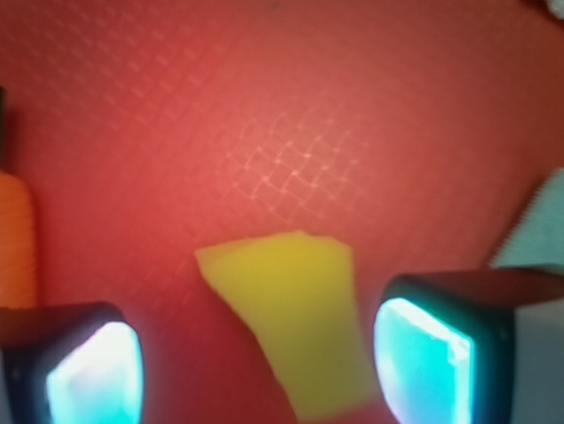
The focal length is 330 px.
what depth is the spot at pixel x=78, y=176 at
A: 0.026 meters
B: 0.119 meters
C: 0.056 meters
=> B: 0.119 meters
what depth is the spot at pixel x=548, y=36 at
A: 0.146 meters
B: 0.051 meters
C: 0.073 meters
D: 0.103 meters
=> A: 0.146 meters
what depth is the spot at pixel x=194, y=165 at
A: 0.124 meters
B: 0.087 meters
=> A: 0.124 meters
